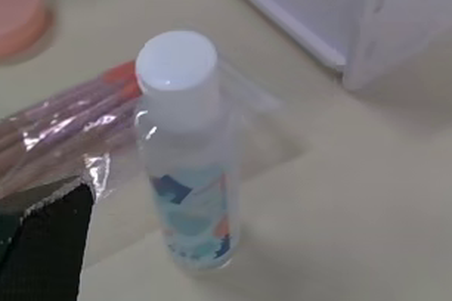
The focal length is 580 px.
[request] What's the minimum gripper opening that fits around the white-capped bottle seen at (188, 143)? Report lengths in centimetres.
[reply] Roughly 2.9 cm.
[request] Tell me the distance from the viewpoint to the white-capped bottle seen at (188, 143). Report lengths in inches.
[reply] It's 6.5 in away.
